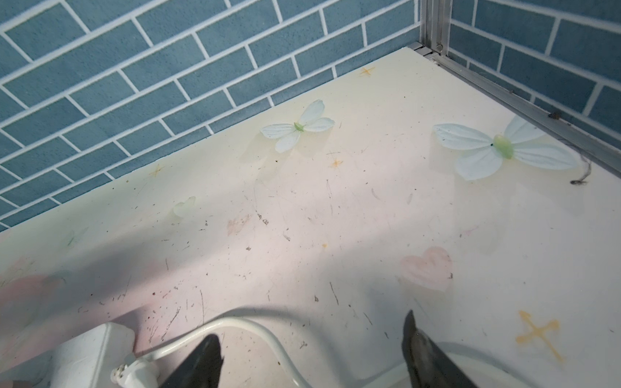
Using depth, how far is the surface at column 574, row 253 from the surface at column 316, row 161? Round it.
9 inches

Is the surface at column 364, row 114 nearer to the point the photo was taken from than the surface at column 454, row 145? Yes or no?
no

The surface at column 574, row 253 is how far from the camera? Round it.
7 inches

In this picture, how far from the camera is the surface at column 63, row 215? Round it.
17 inches

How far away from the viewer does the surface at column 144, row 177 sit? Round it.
17 inches

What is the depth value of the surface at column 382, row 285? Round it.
8 inches

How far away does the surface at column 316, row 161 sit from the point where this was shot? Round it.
12 inches

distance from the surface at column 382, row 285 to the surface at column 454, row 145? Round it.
6 inches

